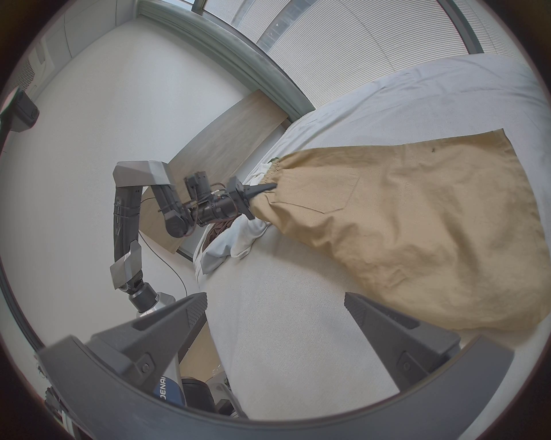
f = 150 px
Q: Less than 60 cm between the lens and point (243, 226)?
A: yes
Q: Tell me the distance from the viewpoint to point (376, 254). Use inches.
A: Point (376, 254) sits about 4.8 in away.
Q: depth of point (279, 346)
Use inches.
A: About 6.7 in.
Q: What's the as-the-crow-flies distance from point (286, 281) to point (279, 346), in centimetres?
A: Straight line: 10.3 cm.
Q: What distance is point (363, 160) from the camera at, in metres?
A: It's roughly 0.221 m from the lens.
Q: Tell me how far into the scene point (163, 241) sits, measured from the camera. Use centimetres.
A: Roughly 82.5 cm from the viewpoint.
